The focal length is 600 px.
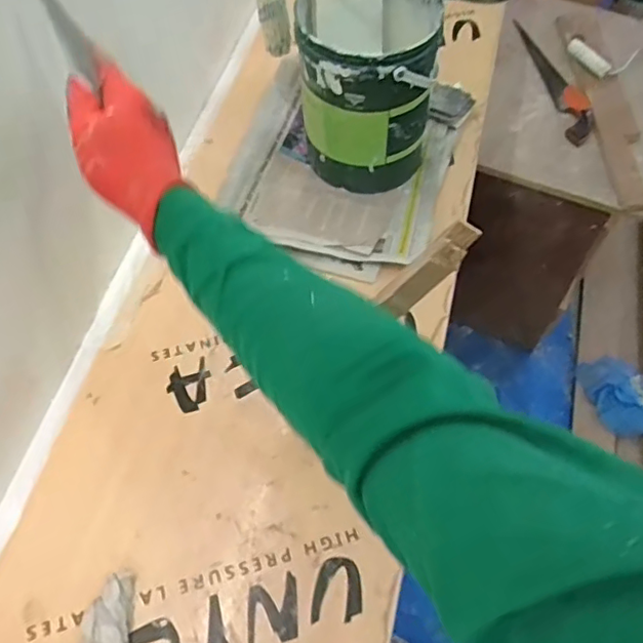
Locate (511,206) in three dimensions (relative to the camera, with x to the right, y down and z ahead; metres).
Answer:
(0.403, -0.244, 1.256)

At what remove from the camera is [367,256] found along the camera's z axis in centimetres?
76.8

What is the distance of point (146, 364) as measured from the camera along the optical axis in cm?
71.6

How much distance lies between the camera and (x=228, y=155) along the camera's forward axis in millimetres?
868

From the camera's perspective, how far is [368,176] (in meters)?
0.797

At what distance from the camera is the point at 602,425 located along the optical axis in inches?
59.32

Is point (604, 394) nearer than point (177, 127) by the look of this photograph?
No

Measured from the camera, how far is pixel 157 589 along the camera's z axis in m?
0.589

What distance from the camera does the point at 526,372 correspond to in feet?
5.542

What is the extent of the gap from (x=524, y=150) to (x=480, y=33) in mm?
305

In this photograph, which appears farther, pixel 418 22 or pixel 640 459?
pixel 640 459

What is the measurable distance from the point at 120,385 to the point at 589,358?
57.75 inches

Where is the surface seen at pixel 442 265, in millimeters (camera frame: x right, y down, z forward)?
(90, -42, 441)

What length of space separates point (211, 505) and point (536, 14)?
1.320 m

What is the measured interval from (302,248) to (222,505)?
1.083ft

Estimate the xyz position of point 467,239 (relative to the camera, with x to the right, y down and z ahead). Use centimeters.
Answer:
(10.5, -5.9, 42.8)

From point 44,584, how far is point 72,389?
20.7 cm

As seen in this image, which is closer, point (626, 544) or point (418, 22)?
point (626, 544)

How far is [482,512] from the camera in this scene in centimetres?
25.1

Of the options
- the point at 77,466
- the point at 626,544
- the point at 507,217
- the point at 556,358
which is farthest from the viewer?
the point at 556,358

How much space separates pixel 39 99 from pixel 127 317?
0.265 metres

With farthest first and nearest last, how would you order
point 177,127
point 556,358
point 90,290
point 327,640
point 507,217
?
point 556,358 → point 507,217 → point 177,127 → point 90,290 → point 327,640

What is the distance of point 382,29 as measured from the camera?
0.764 m
